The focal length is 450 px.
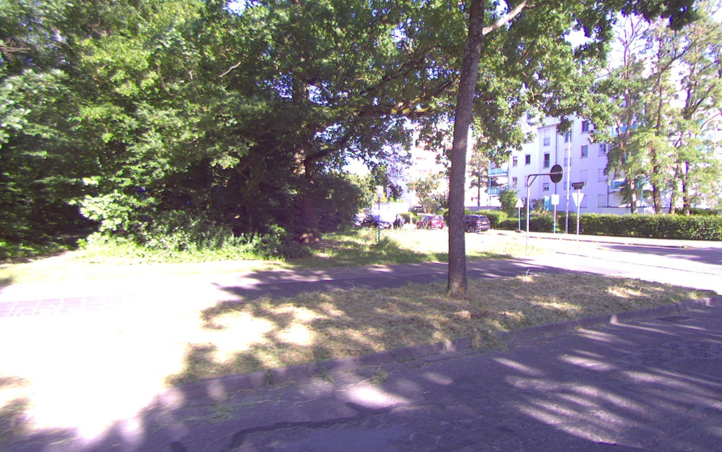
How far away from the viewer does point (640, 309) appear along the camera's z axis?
811 centimetres

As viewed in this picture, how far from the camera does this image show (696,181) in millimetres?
31427

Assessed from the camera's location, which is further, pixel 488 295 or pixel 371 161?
pixel 371 161

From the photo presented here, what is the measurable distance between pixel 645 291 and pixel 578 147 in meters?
49.6

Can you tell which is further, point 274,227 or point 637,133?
point 637,133

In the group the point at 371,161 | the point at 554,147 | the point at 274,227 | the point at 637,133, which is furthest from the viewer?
the point at 554,147

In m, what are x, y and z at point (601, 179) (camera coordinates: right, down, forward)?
(26.50, -4.95, 50.23)

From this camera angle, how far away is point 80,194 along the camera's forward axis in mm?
15518

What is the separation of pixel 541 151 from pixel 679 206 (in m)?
22.8

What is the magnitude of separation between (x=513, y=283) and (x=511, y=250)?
7654 mm

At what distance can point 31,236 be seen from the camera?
57.1ft

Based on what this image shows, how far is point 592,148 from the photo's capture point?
168 feet

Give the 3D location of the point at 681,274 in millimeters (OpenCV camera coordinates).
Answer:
(8305, 1208, 11915)

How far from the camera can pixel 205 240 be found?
529 inches

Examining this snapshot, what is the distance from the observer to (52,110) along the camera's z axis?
39.5 feet

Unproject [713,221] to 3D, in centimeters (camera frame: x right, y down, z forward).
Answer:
(2234, -29, 2901)

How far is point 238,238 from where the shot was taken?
14.6m

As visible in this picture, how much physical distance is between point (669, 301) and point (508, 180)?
2239 inches

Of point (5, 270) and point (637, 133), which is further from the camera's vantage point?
point (637, 133)

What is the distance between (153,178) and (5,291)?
32.8ft

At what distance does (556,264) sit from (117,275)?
1120 cm

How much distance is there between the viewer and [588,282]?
9261 millimetres

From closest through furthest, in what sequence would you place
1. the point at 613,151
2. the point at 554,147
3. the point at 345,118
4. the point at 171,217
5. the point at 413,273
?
1. the point at 413,273
2. the point at 345,118
3. the point at 171,217
4. the point at 613,151
5. the point at 554,147
